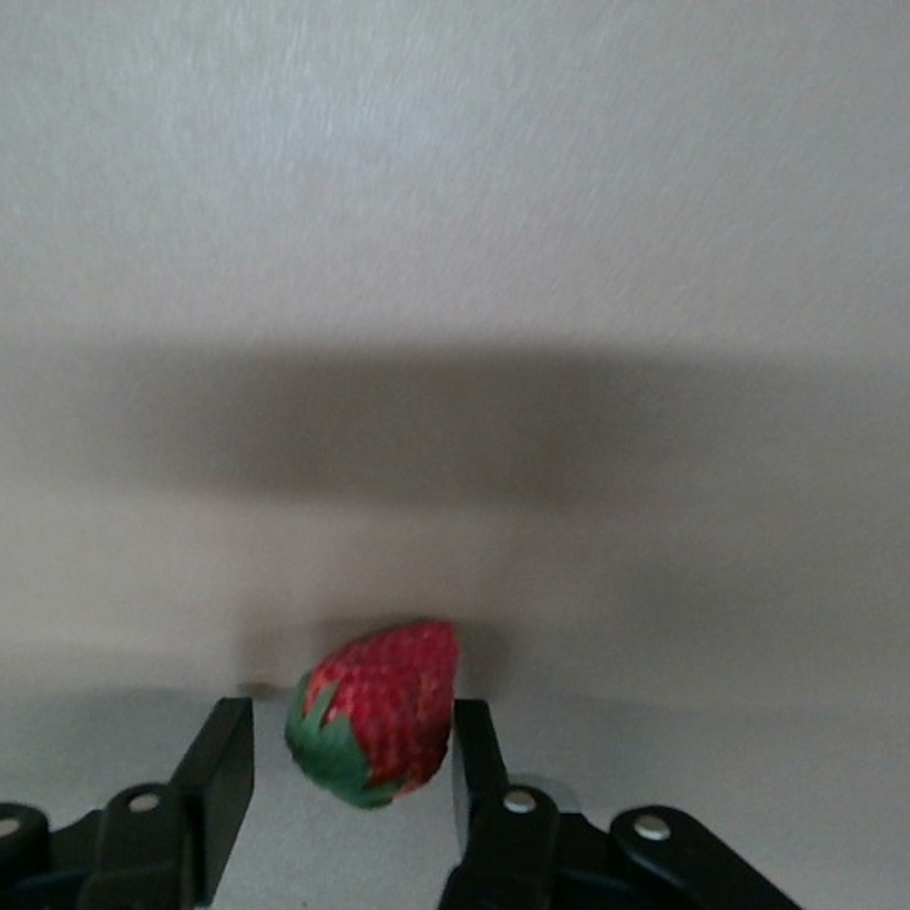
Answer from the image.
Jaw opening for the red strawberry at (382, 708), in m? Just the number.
0.030
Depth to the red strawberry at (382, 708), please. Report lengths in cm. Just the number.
12.8
